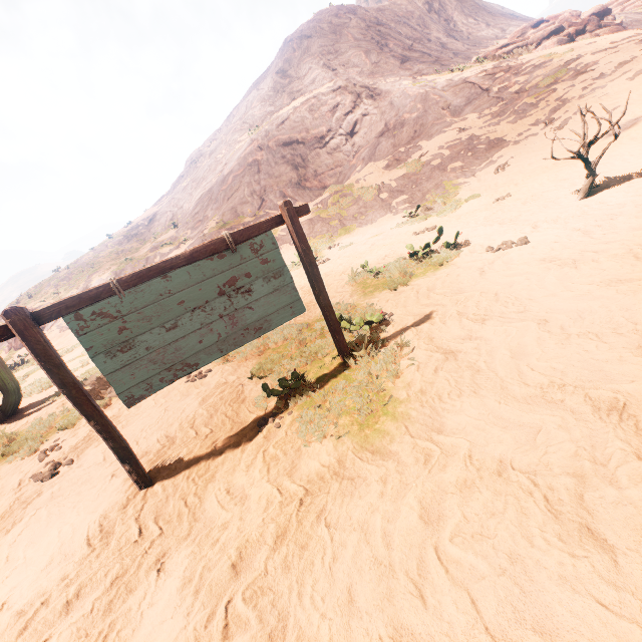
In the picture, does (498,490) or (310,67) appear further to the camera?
(310,67)

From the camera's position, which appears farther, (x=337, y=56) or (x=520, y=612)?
(x=337, y=56)

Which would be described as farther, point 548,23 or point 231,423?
point 548,23

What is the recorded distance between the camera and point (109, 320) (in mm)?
3307

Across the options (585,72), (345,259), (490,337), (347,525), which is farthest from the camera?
(585,72)

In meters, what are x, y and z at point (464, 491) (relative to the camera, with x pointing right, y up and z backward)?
(1.00, -1.18, -2.22)

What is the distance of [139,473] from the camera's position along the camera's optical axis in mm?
3521

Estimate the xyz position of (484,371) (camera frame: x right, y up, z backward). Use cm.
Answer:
(168, -52, -330)

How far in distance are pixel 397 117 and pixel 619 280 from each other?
22458 millimetres

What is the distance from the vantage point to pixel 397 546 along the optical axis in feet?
6.75

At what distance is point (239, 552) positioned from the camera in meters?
2.42

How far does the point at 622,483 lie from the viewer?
75.3 inches

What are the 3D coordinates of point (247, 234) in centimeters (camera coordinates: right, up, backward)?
(-88, 104, -385)

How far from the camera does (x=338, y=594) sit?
1937 millimetres

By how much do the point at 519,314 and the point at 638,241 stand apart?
242cm

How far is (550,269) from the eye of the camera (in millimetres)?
4852

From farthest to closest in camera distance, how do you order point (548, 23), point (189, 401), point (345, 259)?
point (548, 23)
point (345, 259)
point (189, 401)

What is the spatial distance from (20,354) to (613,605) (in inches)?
1322

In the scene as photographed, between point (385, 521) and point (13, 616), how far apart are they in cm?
301

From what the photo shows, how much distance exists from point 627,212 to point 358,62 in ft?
119

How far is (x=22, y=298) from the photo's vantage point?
3703 cm

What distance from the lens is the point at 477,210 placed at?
11.0 metres

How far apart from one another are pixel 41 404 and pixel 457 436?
1058 centimetres
